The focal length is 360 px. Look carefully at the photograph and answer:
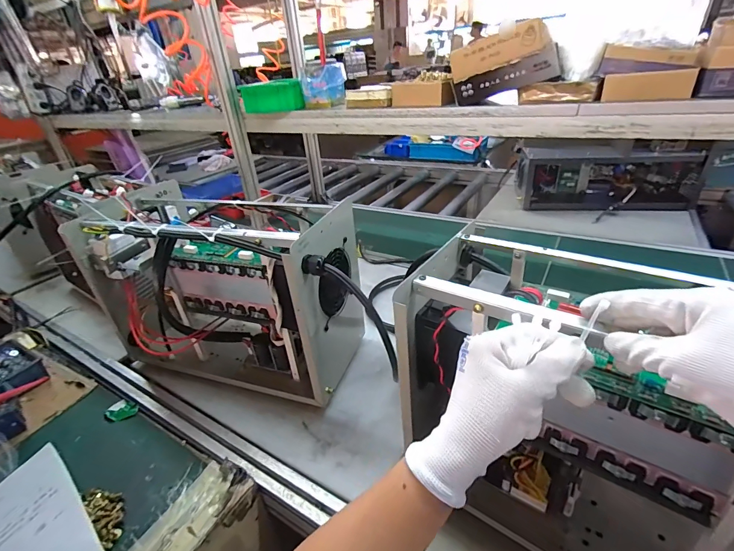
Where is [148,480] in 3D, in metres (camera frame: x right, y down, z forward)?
(-0.318, 0.298, 0.529)

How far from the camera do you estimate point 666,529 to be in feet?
1.359

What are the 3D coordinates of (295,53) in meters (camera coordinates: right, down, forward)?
(-0.259, -0.807, 1.320)

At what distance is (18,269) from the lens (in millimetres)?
1286

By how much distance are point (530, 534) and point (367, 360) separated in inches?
14.51

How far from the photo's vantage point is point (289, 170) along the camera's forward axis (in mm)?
2426

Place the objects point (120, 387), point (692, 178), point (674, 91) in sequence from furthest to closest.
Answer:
point (692, 178)
point (120, 387)
point (674, 91)

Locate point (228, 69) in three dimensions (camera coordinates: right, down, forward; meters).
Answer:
(-0.418, -0.623, 1.097)

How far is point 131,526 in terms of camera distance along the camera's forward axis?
476 mm

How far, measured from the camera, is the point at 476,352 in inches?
10.58

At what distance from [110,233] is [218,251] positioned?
21.7 cm

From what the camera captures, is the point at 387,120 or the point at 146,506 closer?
the point at 146,506

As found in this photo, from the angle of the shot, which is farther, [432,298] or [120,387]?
[120,387]

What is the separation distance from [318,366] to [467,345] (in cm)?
35.6

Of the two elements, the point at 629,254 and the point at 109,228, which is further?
the point at 629,254

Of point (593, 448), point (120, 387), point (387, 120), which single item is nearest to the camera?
point (593, 448)

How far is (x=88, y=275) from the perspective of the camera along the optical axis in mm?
687

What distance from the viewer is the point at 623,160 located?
3.850 feet

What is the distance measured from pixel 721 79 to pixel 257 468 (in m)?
0.969

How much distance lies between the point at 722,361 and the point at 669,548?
35.0cm

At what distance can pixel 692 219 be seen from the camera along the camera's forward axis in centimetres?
112.7

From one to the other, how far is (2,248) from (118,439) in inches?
39.00

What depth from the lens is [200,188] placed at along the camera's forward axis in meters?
1.734
